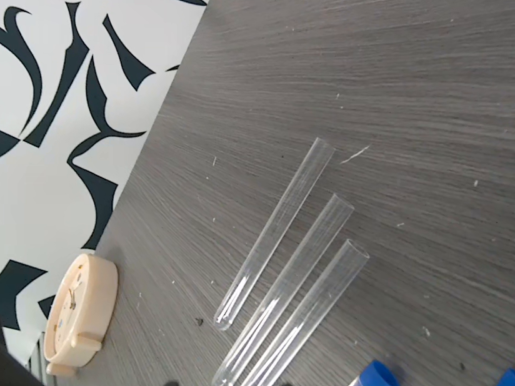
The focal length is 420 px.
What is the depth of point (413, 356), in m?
0.199
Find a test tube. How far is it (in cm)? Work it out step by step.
Pixel: (320, 152)
Endpoints: (216, 327), (326, 142)
Span in pixels = √((326 - 216)² + (327 - 142)²) = 215 px
Real span ≈ 15.8 cm
Depth = focal length · real span / span in pixels = 420 · 15.8 / 215 = 30.9 cm
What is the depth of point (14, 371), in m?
0.123
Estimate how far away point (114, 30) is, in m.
0.663
